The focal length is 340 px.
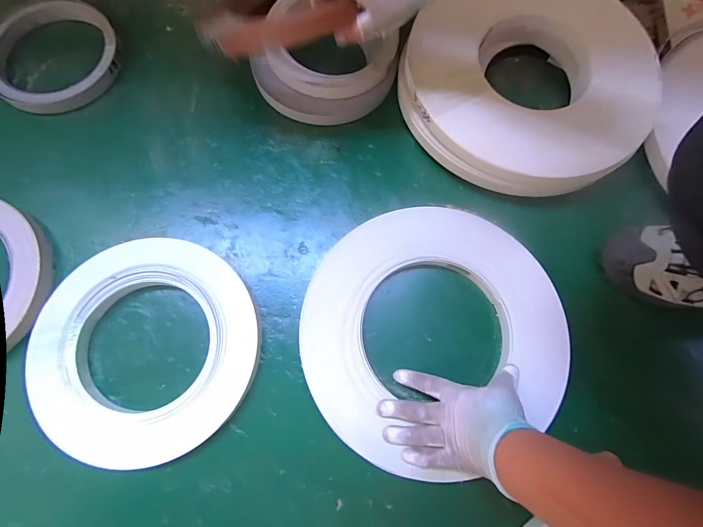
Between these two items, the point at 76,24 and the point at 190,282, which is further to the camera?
the point at 76,24

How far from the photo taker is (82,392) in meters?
0.42

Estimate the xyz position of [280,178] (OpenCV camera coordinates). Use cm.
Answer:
(-11.0, -13.2, 53.5)

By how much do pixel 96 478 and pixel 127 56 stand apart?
626 mm

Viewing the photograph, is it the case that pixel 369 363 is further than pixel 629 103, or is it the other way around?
pixel 629 103

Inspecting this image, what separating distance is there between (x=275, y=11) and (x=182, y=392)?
1.952 ft

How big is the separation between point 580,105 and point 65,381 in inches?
31.07

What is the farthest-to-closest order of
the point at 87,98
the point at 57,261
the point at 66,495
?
the point at 87,98 > the point at 57,261 > the point at 66,495

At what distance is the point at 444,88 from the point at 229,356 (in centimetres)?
48.5

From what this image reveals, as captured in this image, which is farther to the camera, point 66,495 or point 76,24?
point 76,24

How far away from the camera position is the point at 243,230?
1.686 feet

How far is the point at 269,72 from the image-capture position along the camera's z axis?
0.52m

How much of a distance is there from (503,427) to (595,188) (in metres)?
0.41

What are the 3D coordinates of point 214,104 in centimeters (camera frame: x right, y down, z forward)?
(-22.3, -25.8, 55.8)

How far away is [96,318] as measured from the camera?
0.46 m

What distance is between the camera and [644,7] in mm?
645

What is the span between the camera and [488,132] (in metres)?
0.48

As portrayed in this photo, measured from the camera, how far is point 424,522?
0.42 m

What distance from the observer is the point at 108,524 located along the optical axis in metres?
0.41

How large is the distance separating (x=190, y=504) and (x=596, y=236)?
2.197ft

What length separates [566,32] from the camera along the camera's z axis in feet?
1.79

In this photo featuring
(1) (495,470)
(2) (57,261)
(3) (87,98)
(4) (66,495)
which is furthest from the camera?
(3) (87,98)

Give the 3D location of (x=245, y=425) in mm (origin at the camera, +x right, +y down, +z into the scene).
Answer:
(-137, 209, 443)
